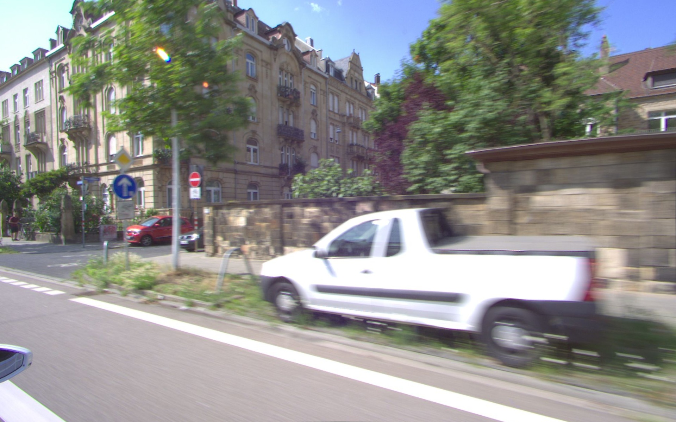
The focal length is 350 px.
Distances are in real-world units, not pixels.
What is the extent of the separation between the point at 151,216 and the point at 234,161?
16915 millimetres

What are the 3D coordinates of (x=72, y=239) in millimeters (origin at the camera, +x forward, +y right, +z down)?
(18930, -14565, 1151)

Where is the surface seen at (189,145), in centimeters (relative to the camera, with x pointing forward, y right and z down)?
(749, -322, -151)

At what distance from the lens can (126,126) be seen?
7884 mm

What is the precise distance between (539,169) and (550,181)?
306 millimetres

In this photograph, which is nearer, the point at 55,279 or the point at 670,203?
the point at 670,203

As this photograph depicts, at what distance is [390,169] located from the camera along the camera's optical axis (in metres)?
14.3

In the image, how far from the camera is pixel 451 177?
9.67 m

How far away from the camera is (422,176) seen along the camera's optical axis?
10359 millimetres

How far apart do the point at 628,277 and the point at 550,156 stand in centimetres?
243

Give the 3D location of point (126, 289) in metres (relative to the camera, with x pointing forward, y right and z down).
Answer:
(7.03, -4.30, 1.41)

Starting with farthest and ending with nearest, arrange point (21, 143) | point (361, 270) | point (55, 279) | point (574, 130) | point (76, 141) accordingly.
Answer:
point (21, 143)
point (76, 141)
point (574, 130)
point (55, 279)
point (361, 270)

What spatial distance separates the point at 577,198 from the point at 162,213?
24.1 m

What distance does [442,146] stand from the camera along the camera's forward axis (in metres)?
10.4

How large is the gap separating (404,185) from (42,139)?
40.5 m

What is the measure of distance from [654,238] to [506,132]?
4.02 metres

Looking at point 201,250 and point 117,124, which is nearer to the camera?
point 117,124

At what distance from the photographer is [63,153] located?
1295 inches

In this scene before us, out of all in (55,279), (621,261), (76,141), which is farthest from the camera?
(76,141)

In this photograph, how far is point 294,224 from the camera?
10078 millimetres

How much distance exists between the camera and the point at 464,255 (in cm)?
369

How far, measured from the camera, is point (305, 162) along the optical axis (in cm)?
3457

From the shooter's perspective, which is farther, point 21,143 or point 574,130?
point 21,143
